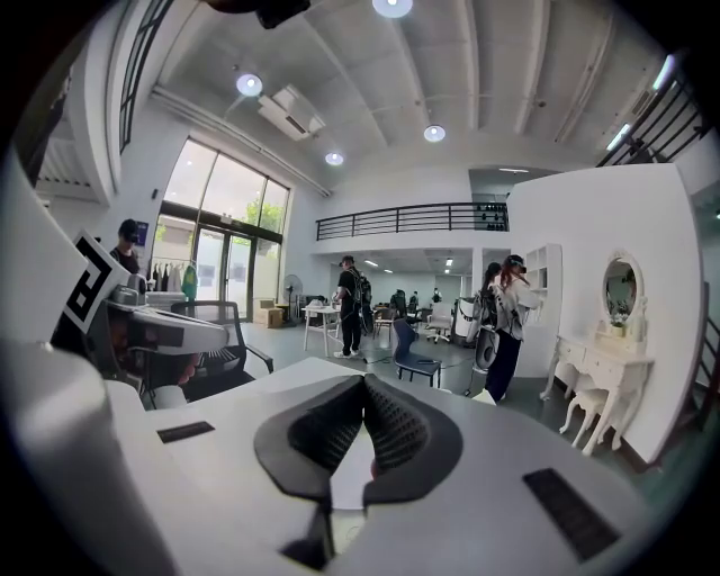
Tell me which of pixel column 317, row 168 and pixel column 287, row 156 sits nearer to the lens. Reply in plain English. Pretty sure it's pixel column 287, row 156.
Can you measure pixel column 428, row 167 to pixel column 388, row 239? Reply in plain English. 3.01 m
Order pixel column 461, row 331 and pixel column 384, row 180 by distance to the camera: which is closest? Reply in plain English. Pixel column 461, row 331, it seems.
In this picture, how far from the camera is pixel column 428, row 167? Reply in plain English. Around 4.98 m.
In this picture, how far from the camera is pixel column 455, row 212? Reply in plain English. The depth is 4.71 m.
